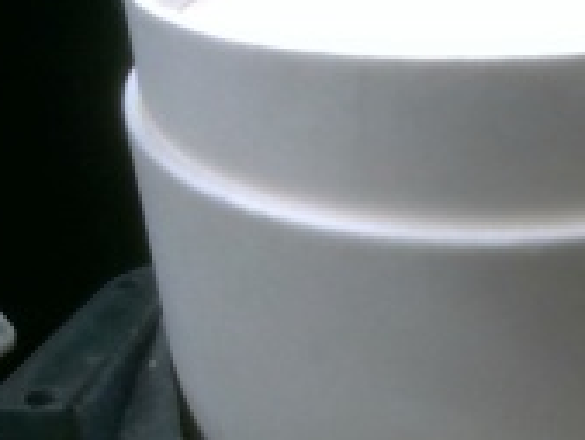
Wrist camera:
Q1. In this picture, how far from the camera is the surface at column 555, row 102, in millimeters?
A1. 43 millimeters

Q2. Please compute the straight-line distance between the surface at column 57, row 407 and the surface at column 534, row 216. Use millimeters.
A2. 44 millimeters

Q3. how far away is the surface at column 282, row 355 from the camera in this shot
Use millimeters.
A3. 57 millimeters

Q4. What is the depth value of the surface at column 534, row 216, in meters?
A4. 0.046 meters

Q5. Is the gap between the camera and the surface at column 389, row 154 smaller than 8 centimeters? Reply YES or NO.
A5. YES

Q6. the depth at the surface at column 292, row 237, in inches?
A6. 2.0 inches

